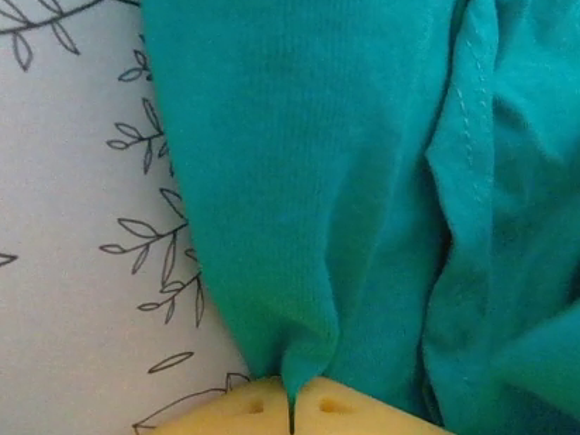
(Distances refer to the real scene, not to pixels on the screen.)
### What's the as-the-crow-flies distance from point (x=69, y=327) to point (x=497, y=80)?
9.8cm

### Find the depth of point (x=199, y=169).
6.9cm

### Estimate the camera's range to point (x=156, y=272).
7.3cm

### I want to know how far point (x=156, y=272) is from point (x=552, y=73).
10.3cm

